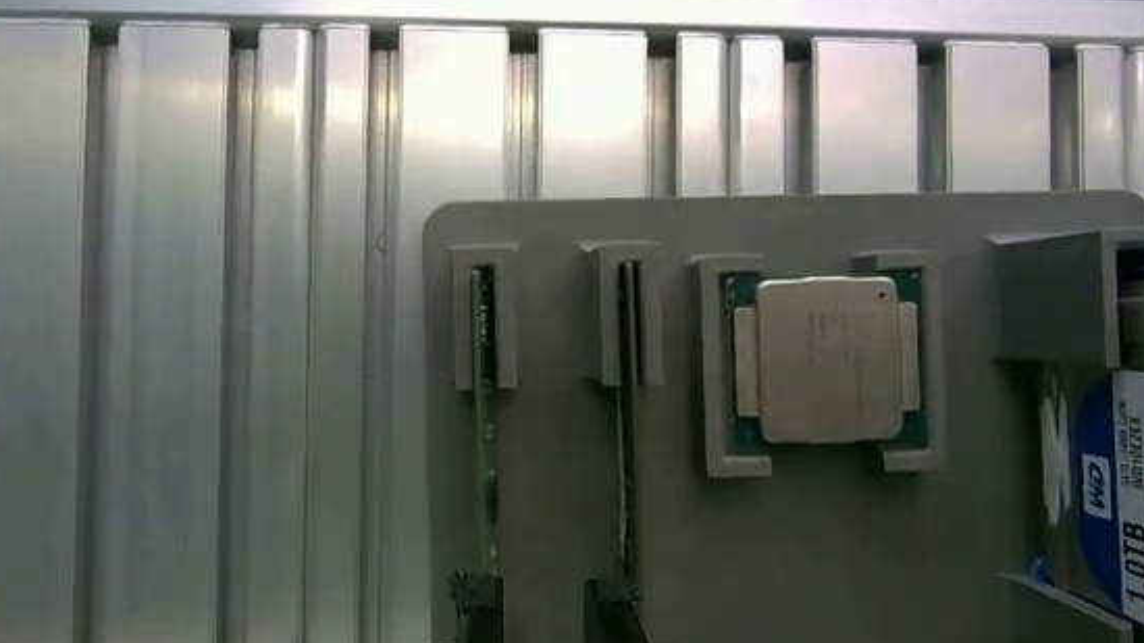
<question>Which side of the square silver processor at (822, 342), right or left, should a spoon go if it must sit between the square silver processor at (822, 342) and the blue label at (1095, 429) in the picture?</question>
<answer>right</answer>
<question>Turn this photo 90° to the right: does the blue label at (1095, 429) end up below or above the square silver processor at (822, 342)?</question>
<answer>below</answer>
